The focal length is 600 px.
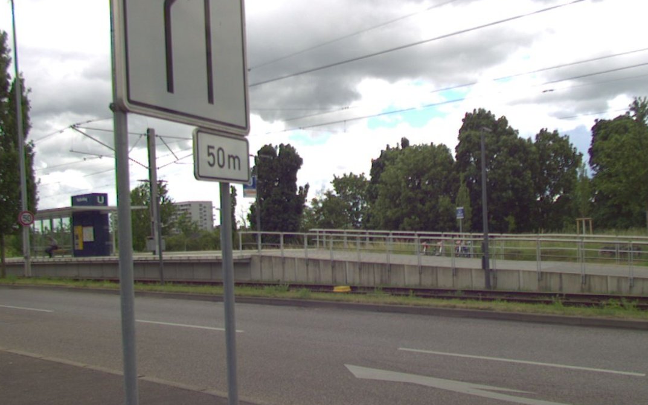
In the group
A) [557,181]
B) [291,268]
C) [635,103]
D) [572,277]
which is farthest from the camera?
[557,181]

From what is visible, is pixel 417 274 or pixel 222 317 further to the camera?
pixel 417 274

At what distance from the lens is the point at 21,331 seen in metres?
10.9

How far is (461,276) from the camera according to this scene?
60.4 feet

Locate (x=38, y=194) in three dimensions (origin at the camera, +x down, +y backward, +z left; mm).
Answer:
(-355, -27246, 12760)

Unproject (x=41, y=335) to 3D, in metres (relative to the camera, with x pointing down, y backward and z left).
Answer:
(2.18, -10.11, 4.75)

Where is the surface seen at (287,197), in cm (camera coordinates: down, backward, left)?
(-41, -5783, 348)

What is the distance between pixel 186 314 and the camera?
1256cm

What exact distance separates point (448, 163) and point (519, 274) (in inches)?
1166

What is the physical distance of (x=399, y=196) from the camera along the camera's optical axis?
4513 centimetres

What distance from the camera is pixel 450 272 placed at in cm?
1864

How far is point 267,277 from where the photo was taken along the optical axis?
23544 millimetres

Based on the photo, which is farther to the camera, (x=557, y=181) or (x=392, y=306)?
(x=557, y=181)

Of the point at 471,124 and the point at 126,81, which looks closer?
the point at 126,81

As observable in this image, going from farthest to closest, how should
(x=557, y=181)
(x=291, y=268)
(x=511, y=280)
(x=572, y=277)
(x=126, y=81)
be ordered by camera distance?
(x=557, y=181) > (x=291, y=268) > (x=511, y=280) > (x=572, y=277) > (x=126, y=81)

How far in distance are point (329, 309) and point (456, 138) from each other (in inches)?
1467

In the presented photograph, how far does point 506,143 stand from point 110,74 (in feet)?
142

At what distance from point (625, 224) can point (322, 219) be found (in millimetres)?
20417

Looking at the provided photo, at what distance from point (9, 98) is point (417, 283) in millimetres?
19354

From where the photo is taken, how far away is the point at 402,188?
42.7 metres

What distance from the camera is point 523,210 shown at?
147 feet

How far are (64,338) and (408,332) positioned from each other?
5.54m

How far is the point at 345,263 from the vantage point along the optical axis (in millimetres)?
21168
